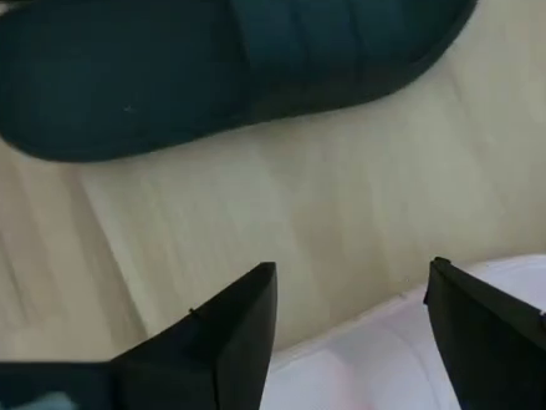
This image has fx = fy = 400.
[request] Roughly how far is the point at column 470, row 42 from the point at column 210, row 201 in the actual scene?
(1) 0.10 metres (2) 0.18 metres
[reply] 2
[request] Estimate depth: the point at column 15, row 259.
(1) 0.27 metres (2) 0.13 metres
[reply] 1
[request] Of the point at column 473, row 71 and the point at column 260, row 295, which lies nearer to the camera?
(1) the point at column 473, row 71 (2) the point at column 260, row 295
[reply] 2
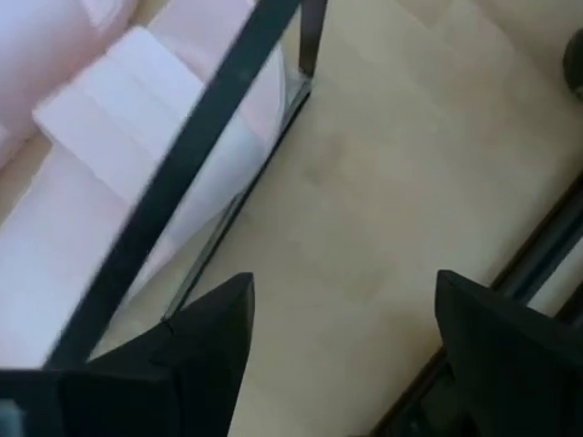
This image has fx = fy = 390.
[request] Roughly how far is the point at column 422, row 69 from the point at column 508, row 203 in the actual scene?
(1) 1.19 metres (2) 0.12 metres (3) 0.25 metres (4) 0.55 metres
[reply] 2
[request] Estimate depth: the point at column 238, row 55.
(1) 0.11 metres (2) 0.19 metres
[reply] 1
[request] Of the point at column 130, row 63 and the point at column 422, row 69, which lies nearer to the camera?
(1) the point at column 130, row 63 (2) the point at column 422, row 69
[reply] 1
